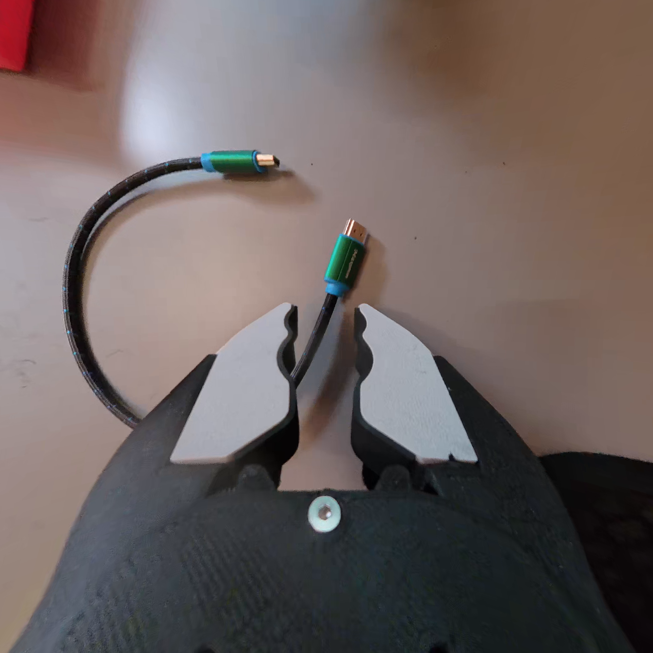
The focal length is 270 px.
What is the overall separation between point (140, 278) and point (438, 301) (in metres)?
0.187

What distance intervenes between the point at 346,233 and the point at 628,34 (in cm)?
17.9

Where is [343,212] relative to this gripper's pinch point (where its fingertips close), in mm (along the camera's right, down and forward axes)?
(10, -59, 19)

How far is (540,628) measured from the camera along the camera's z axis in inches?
1.50

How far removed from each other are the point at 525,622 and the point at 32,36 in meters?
0.340

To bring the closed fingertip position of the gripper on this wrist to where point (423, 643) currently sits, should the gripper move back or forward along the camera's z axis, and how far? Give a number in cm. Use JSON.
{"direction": "back", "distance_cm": 10.7}

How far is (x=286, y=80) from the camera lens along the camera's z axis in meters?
0.162

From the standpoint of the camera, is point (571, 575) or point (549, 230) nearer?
point (571, 575)

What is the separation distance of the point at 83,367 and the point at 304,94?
219 mm

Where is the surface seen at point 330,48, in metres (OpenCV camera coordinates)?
(0.002, -0.161, 0.159)

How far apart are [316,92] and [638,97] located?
17.3cm

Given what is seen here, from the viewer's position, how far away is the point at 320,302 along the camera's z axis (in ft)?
0.548

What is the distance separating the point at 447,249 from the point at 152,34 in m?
0.222

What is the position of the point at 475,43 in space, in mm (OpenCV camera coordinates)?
(82, -157, 152)

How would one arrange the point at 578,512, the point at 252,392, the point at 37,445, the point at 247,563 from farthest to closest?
the point at 37,445, the point at 578,512, the point at 252,392, the point at 247,563

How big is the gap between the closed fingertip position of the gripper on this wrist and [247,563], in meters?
0.112

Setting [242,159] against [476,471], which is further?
[242,159]

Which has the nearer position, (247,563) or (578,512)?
(247,563)

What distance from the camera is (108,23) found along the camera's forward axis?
0.556 feet

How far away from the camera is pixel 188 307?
6.87 inches

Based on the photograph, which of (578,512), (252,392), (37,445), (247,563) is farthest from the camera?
(37,445)

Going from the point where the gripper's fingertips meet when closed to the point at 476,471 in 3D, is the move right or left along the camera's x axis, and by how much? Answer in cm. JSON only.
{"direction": "right", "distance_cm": 3.4}

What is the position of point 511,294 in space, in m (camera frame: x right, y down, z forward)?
(0.106, -0.019, 0.157)

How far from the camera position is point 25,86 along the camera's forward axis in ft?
0.579

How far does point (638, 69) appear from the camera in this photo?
0.145 m

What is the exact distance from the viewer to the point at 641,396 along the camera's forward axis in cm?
15.3

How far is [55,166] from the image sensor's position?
177 mm
